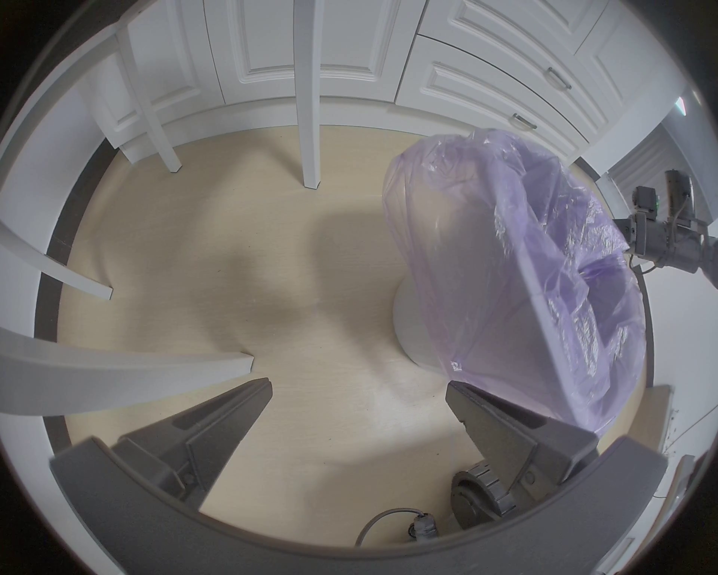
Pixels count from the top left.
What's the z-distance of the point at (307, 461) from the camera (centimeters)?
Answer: 21.3 cm
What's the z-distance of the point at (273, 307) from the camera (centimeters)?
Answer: 27.2 cm
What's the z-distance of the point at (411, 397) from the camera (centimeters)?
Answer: 26.1 cm
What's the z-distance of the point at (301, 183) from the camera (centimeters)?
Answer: 34.5 cm
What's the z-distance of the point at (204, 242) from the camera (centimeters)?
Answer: 28.3 cm
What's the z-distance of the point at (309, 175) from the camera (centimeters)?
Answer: 31.4 cm
